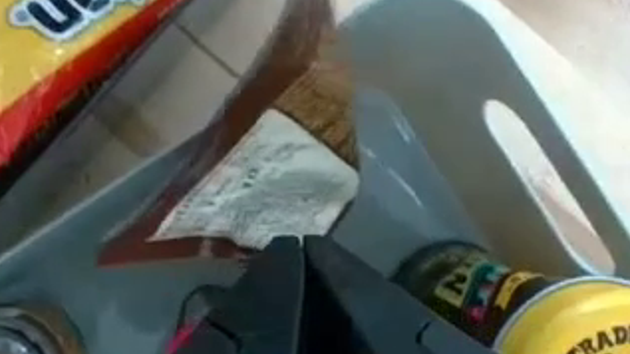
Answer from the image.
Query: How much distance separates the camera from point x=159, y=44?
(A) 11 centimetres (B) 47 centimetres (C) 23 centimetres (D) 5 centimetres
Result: C
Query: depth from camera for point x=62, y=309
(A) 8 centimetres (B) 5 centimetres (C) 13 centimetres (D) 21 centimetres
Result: D
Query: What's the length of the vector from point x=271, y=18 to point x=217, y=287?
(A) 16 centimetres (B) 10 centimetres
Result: B
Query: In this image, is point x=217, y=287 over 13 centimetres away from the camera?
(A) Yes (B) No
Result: A
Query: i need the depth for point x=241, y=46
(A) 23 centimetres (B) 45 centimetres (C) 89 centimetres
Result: A
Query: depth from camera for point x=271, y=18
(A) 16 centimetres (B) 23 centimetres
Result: B
